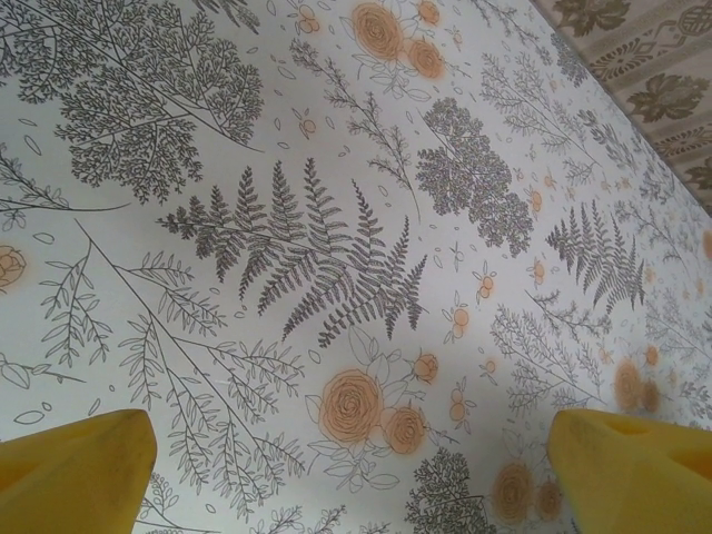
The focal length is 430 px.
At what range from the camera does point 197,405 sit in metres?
0.20

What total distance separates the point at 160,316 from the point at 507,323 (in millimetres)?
233

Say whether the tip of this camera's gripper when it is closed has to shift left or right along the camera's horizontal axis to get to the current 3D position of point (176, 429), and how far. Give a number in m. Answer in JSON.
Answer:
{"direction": "left", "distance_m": 0.084}

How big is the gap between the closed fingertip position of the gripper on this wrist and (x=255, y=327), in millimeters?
135

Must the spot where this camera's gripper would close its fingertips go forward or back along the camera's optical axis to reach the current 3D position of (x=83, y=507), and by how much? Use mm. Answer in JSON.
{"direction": "back", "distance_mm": 21}

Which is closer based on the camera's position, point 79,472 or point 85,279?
point 79,472

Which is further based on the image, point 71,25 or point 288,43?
point 288,43

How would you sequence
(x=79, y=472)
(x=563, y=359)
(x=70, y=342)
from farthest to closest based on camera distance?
(x=563, y=359) → (x=70, y=342) → (x=79, y=472)

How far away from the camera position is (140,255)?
0.19 metres

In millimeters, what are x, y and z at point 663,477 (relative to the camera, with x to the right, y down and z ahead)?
(48, 33, 67)

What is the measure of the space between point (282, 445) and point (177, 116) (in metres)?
0.17

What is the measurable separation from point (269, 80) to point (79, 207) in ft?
0.39

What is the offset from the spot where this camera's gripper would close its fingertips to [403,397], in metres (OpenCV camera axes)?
(0.024, 0.043, 0.166)

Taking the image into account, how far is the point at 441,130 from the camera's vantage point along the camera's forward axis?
12.00 inches

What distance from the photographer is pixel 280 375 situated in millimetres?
222

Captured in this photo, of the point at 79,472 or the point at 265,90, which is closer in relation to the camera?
the point at 79,472

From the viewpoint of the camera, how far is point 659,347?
43.1 centimetres

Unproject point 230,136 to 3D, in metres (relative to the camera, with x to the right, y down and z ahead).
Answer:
(-0.067, -0.068, 0.223)

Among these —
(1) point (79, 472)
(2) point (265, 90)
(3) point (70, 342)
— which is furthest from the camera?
(2) point (265, 90)

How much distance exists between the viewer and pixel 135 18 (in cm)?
20.5

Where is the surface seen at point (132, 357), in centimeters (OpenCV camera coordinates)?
(-9.9, 3.9, 18.7)

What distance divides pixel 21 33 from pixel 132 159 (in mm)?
64

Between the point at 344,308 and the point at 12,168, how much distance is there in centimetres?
16.3

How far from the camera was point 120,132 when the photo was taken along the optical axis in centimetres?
19.6

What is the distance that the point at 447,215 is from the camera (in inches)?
11.72

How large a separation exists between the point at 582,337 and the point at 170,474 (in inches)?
12.74

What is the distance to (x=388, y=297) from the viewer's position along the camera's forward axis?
0.864 ft
